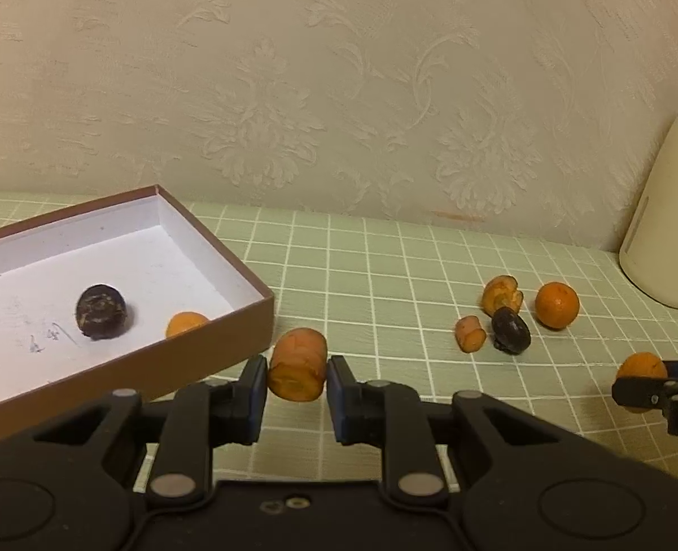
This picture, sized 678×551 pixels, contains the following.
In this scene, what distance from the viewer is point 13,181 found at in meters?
0.444

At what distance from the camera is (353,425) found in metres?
0.101

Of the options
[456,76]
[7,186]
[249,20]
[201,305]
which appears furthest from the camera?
[7,186]

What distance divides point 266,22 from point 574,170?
40.8cm

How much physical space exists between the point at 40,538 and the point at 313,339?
12.4 cm

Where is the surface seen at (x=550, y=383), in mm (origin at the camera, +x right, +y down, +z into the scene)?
(169, 85, 296)

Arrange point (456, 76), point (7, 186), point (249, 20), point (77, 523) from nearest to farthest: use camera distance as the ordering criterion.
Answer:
point (77, 523)
point (249, 20)
point (456, 76)
point (7, 186)

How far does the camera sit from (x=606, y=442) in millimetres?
248

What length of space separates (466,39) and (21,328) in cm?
50.1

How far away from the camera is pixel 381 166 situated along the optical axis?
0.467m

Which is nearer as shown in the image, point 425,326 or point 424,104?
point 425,326

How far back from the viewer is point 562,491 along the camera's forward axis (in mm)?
57

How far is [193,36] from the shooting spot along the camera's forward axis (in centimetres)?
37.4

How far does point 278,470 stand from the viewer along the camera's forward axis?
214 millimetres

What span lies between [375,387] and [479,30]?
1.389 feet

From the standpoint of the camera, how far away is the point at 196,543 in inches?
1.88

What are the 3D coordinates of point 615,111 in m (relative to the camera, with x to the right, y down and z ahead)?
(0.357, -0.203, 0.421)

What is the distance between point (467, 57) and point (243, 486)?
1.501ft

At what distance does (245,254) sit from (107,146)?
9.34 inches

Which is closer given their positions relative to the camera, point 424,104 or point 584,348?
point 584,348

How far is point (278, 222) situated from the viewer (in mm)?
438

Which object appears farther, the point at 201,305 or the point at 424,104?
the point at 424,104

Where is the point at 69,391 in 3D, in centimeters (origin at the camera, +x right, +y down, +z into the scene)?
(-14.4, 6.4, 18.7)
